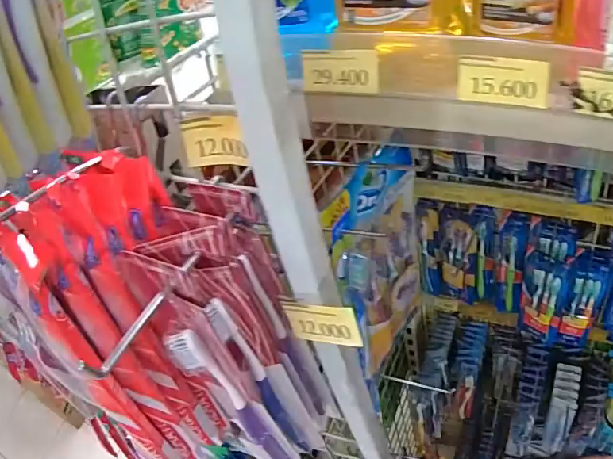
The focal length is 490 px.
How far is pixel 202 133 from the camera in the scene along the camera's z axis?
25.9cm

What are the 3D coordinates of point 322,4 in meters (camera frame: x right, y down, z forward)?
(0.002, -0.151, 0.309)

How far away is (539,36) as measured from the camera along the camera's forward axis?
0.27 m

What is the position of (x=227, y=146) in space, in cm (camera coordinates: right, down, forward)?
(-4.3, -4.3, 25.6)

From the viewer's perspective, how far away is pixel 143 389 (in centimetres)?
30.3

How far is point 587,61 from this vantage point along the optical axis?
0.724ft

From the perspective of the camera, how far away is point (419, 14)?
26.5 cm

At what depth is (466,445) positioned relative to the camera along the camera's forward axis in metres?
1.14

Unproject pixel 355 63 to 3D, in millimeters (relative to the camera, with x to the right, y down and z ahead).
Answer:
(26, -102, 289)

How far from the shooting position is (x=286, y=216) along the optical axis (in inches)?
9.79

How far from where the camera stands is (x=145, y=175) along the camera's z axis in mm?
261

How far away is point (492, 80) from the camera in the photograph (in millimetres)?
253
